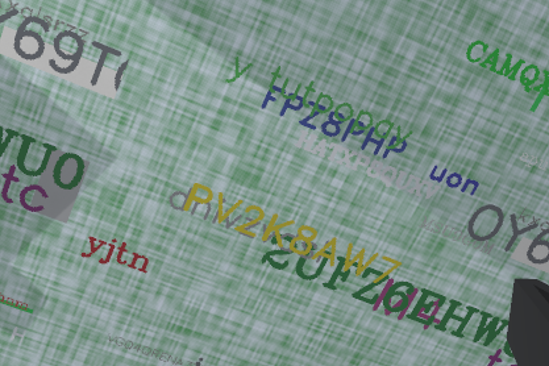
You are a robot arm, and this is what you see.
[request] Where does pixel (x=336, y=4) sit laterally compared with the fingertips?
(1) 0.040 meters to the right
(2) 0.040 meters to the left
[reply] 1
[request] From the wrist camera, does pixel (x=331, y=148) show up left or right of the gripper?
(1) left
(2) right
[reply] 2
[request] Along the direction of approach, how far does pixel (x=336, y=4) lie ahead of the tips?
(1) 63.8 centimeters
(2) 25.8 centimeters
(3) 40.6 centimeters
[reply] 2
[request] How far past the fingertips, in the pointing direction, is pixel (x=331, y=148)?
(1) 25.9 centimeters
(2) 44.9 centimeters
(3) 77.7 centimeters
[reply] 1
